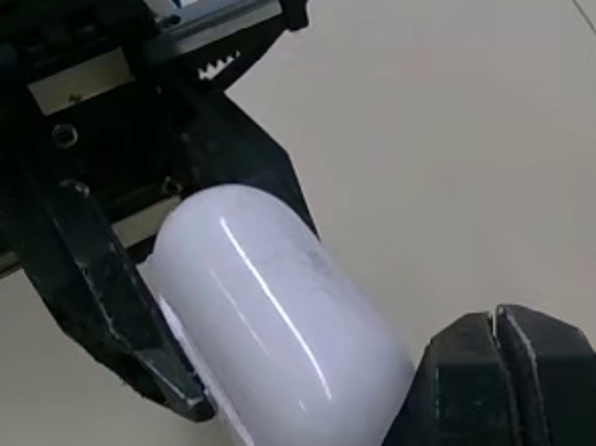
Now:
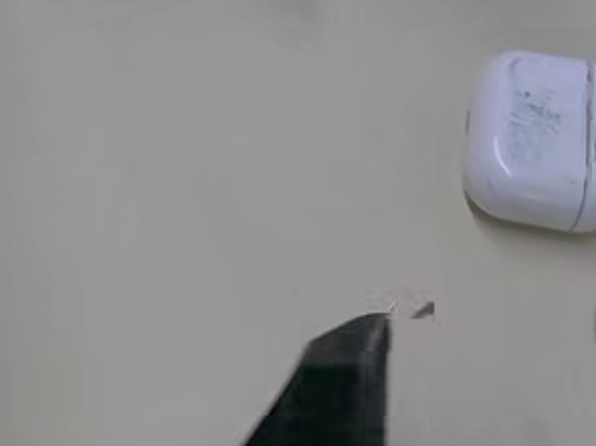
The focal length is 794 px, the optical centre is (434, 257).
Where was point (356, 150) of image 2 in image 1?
out of view
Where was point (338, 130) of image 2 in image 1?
out of view
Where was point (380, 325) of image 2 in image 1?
on the gripper
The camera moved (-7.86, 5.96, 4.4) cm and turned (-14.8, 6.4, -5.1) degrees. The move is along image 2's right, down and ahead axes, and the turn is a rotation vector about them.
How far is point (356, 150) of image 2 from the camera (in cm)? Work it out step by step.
Match in image 1: out of view, so can't triangulate
Estimated depth ≈ 20.9 cm
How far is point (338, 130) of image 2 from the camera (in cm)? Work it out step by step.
Match in image 1: out of view, so can't triangulate
Estimated depth ≈ 21.0 cm
